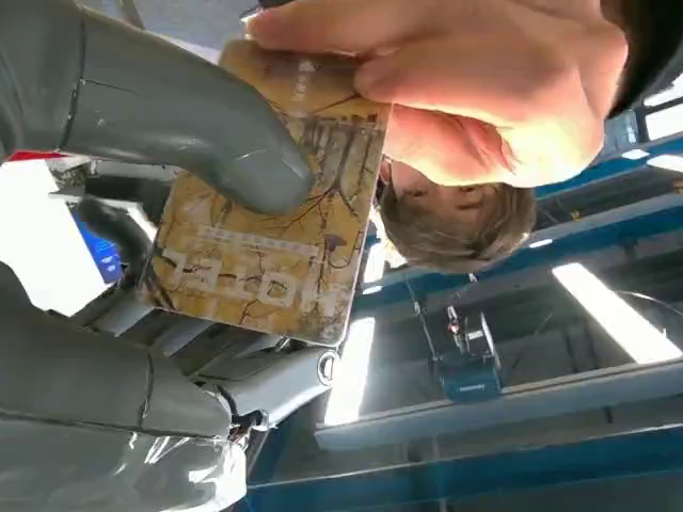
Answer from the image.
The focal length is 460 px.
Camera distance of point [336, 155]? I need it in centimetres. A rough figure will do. 12
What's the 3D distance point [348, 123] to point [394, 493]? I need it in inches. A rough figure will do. 104
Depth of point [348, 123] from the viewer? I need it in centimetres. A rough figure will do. 12
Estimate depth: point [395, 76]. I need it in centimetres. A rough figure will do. 12
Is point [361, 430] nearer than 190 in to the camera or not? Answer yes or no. Yes
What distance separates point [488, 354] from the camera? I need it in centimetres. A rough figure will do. 221
